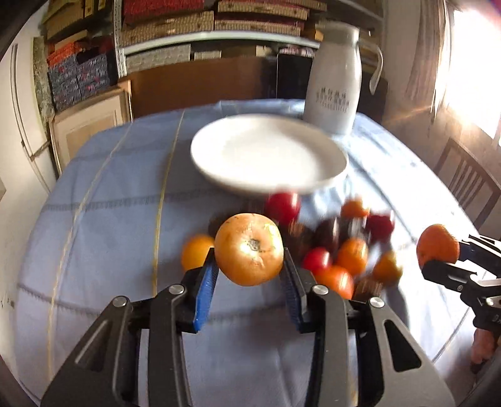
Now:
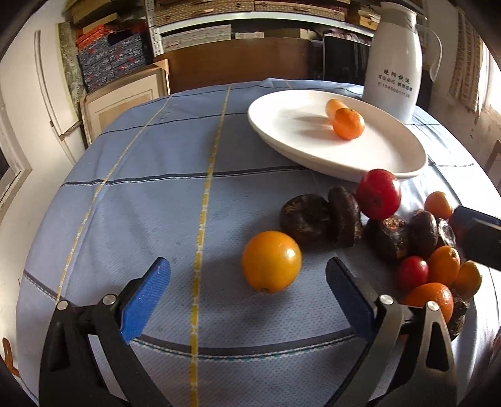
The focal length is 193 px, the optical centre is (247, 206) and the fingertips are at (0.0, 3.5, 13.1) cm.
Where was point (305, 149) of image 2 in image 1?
[233, 175]
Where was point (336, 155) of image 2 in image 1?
[261, 176]
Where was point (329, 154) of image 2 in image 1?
[255, 175]
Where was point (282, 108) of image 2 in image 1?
[220, 137]
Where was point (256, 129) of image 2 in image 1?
[193, 162]
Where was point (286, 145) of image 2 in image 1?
[216, 175]
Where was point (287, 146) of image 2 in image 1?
[216, 176]
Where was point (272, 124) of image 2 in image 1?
[209, 154]
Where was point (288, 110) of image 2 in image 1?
[226, 138]
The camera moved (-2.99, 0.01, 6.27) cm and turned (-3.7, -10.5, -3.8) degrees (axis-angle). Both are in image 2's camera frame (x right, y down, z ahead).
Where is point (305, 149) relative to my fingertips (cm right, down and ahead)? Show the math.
Same point in image 1: (233, 175)
Lens distortion: too large to triangulate
Depth ≈ 20.9 cm
Right of the camera ≈ 6.6 cm
Down from the camera ≈ -6.5 cm
From the fingertips = (right, down, depth) - fingertips = (6.6, -6.5, 20.9) - (0.0, 3.5, 13.1) = (6.6, -10.0, 7.8) cm
If I closed now, would that point be between the fingertips? no
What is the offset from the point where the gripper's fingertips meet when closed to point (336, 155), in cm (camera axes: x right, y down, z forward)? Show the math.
Same point in image 1: (261, 176)
Lens distortion: too large to triangulate
Depth ≈ 20.0 cm
Right of the camera ≈ 10.2 cm
Down from the camera ≈ -5.8 cm
From the fingertips = (right, down, depth) - fingertips = (10.2, -5.8, 20.0) - (0.0, 3.5, 13.1) = (10.2, -9.3, 6.9) cm
If I closed now, would that point be between the fingertips? no
